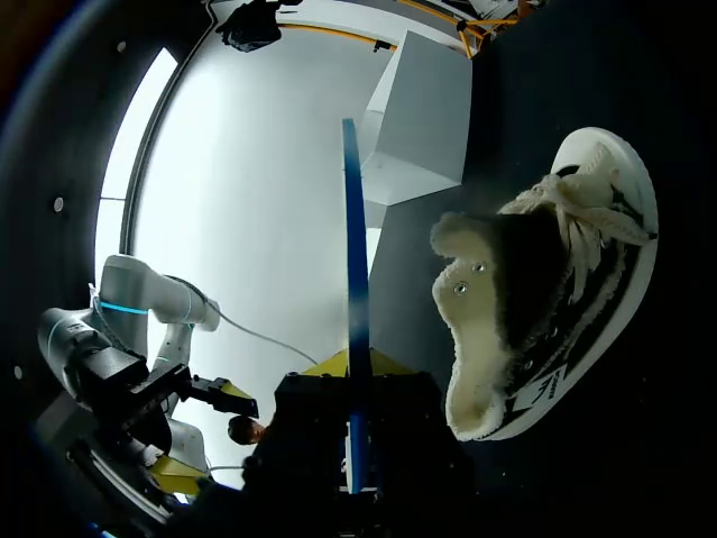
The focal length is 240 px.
**Would you say the point at [221, 354] lies more than 3ft from where the camera is?**
yes

**What's the z-distance of the point at [308, 174] from the camera, in feet?**
4.7ft

**Say how far the point at [470, 133] is from the point at [221, 354]. [feet]**
5.7ft

**From the camera, how far is the point at [259, 238], in feet?**
4.8ft

